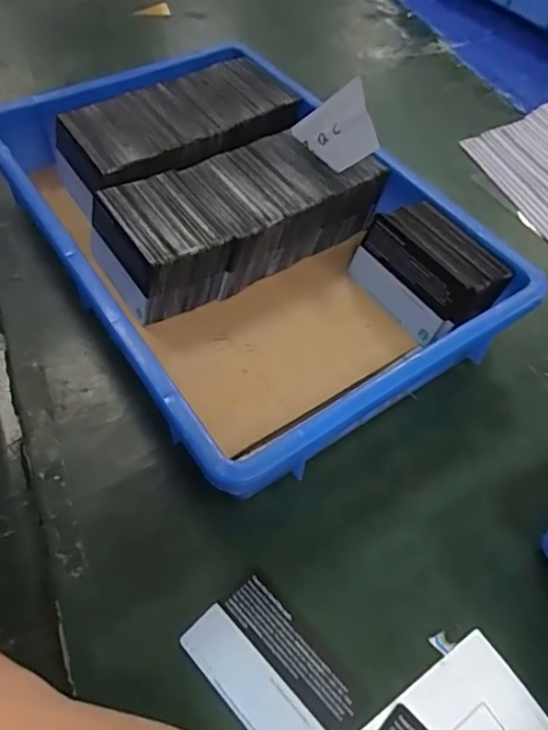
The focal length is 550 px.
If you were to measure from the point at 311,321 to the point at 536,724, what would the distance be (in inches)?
9.76

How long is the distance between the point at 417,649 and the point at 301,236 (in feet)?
0.87

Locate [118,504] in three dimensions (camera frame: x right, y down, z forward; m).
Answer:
(-0.088, 0.079, 0.308)

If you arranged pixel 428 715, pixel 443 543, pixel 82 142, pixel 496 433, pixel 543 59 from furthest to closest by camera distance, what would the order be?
pixel 543 59 > pixel 82 142 > pixel 496 433 > pixel 443 543 > pixel 428 715

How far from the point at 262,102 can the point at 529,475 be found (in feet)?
1.10

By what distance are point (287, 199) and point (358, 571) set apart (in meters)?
0.24

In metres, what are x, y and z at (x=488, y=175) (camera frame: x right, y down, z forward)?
(0.194, -0.171, 0.493)

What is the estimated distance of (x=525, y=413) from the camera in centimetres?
35.1

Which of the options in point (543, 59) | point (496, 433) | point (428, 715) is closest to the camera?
point (428, 715)

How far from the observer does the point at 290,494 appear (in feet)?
1.04

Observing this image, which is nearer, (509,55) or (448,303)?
(448,303)

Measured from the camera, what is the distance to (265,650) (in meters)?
0.27

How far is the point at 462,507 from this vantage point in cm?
31.0

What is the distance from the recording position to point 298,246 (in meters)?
0.39

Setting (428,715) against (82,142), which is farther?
(82,142)

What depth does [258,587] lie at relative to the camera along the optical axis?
0.28m

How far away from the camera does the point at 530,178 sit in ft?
1.60

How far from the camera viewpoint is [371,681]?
265mm

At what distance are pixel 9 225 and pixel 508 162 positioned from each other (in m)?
0.43

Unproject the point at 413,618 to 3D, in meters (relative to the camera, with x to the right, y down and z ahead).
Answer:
(0.072, 0.130, 0.281)

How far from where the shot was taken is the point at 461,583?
0.954 ft

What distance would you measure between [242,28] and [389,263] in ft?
2.12
